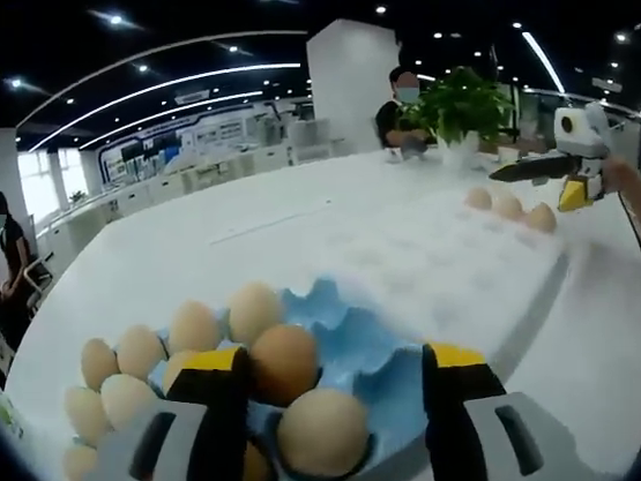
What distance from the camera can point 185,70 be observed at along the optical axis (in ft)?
10.575

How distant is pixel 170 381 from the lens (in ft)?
0.305

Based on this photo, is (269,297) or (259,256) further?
(259,256)

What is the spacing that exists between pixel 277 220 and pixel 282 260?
14.4cm

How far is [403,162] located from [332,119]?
2901 millimetres

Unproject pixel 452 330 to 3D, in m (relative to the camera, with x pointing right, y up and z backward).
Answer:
(0.080, -0.056, -0.128)

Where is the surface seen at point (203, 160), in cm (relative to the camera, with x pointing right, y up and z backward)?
(-135.6, 91.0, -250.1)

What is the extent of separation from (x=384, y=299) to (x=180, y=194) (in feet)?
8.322

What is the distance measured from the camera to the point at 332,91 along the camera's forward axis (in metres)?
3.070

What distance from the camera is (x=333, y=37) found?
256.6 cm

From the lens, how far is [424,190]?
0.489 meters

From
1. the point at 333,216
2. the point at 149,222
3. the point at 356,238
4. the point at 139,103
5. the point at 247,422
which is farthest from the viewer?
the point at 139,103

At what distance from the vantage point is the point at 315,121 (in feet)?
9.113

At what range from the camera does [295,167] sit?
962 millimetres

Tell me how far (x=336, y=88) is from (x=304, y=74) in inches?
92.91

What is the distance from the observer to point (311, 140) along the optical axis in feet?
9.258

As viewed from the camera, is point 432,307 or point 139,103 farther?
point 139,103

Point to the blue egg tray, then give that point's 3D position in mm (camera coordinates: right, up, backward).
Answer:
(355, 352), at (21, -70, -141)
